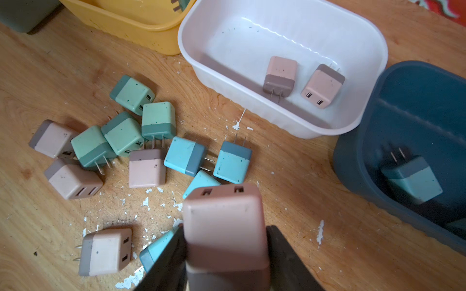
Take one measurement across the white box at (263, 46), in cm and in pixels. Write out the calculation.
Real size ≈ 24.5 cm
Edges: (189, 13), (370, 95)
Apparent size = √((370 - 189)² + (95 - 13)²) = 199 px
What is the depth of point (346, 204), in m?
0.22
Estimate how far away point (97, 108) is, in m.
0.26
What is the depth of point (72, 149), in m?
0.23
